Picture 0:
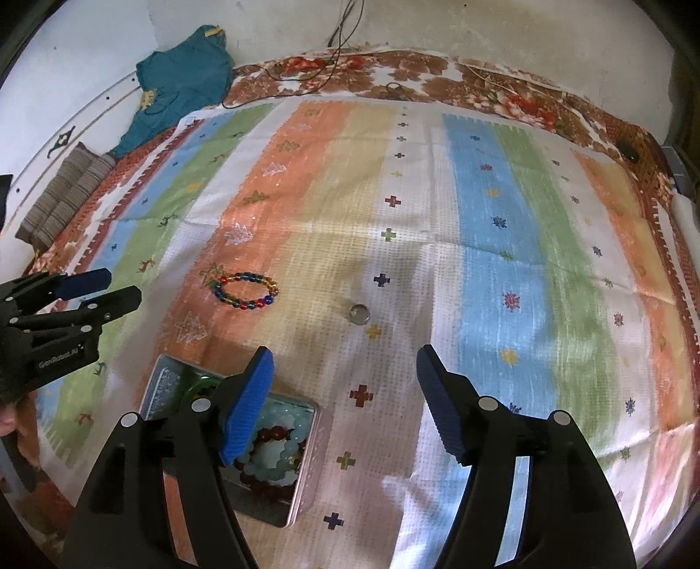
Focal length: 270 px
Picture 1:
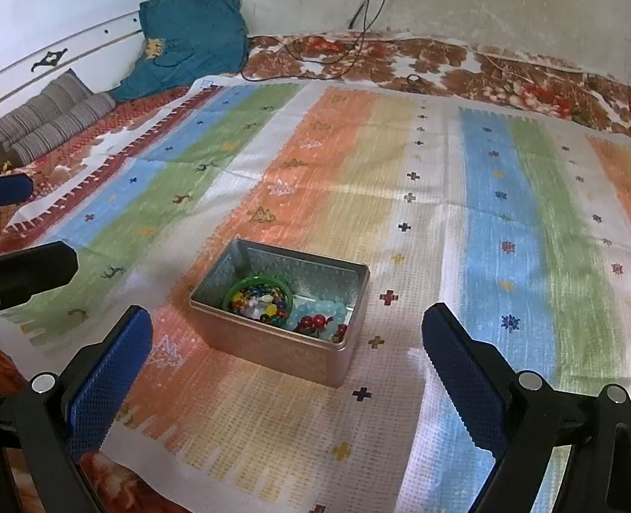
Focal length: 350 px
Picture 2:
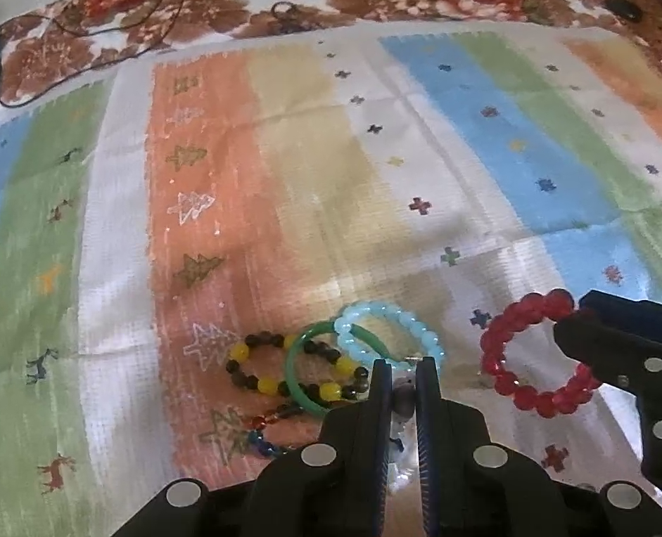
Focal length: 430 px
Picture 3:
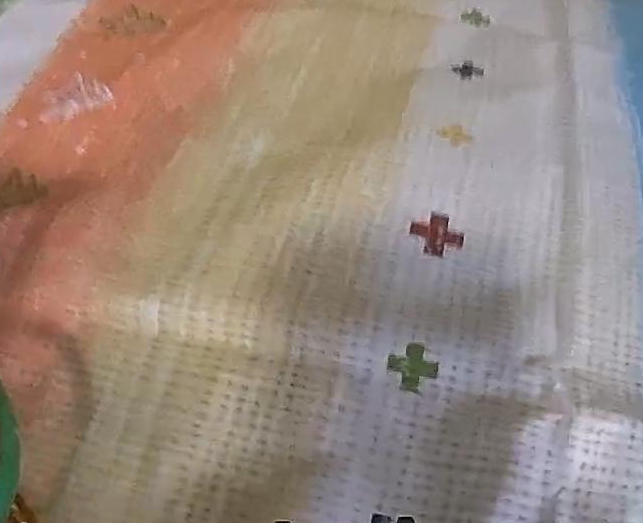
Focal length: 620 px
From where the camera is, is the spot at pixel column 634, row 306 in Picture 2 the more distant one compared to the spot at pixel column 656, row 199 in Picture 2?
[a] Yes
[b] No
[b]
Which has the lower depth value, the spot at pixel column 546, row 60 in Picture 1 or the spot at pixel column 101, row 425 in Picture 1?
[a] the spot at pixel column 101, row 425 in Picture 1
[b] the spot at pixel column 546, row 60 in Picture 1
[a]
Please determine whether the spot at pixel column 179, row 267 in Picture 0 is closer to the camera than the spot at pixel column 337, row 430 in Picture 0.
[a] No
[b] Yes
[a]
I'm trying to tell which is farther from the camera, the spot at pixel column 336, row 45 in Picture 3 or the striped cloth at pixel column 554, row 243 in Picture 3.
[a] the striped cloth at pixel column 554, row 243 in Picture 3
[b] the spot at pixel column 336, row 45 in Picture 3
[b]
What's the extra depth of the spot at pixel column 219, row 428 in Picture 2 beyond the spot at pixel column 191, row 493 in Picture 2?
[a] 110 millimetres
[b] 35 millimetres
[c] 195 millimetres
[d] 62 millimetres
[c]
